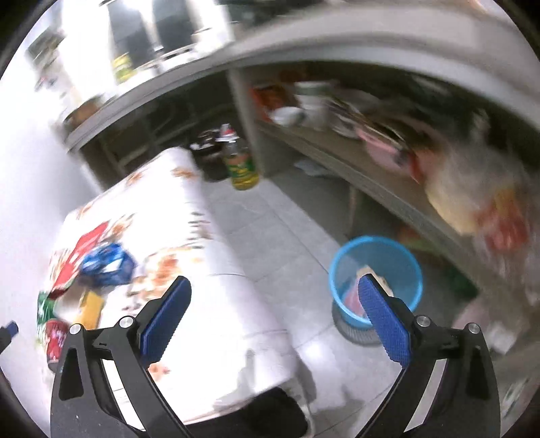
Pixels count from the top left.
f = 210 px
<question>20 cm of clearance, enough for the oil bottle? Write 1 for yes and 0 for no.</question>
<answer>1</answer>
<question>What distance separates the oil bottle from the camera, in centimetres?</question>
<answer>101.1 cm</answer>
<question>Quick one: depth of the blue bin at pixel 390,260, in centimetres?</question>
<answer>52.8 cm</answer>
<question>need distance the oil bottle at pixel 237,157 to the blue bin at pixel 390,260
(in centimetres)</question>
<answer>84.3 cm</answer>
